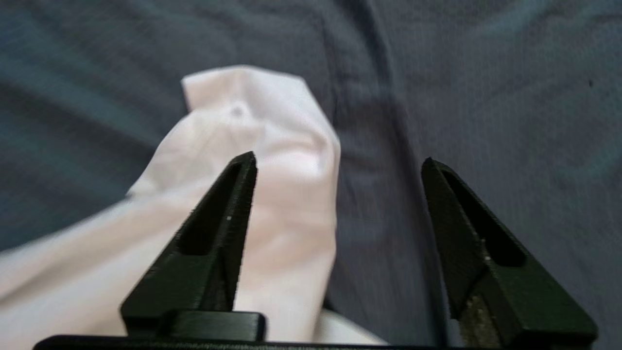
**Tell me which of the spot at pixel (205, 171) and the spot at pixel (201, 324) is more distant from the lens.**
Farther: the spot at pixel (205, 171)

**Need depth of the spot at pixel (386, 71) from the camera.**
Roughly 25.5 cm from the viewpoint.

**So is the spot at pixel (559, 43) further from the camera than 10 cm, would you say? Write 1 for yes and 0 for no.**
1

